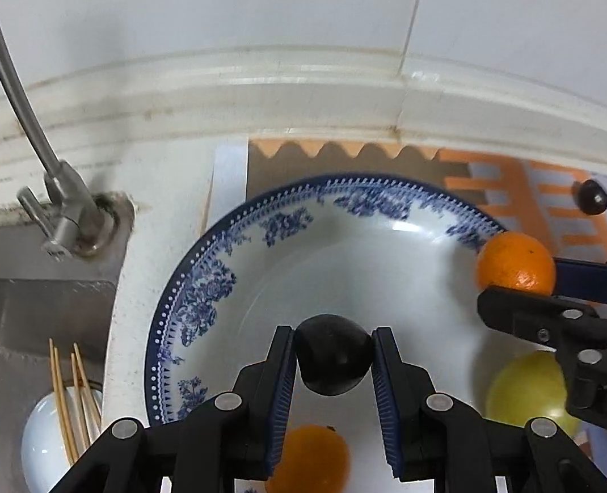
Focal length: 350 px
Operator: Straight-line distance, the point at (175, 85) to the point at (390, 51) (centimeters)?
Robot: 14.9 cm
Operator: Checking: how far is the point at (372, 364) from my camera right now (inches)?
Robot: 4.4 in
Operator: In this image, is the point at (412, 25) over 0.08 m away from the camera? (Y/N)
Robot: Y
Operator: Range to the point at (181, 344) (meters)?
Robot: 0.145 m
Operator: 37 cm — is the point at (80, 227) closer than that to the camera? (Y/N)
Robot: Y
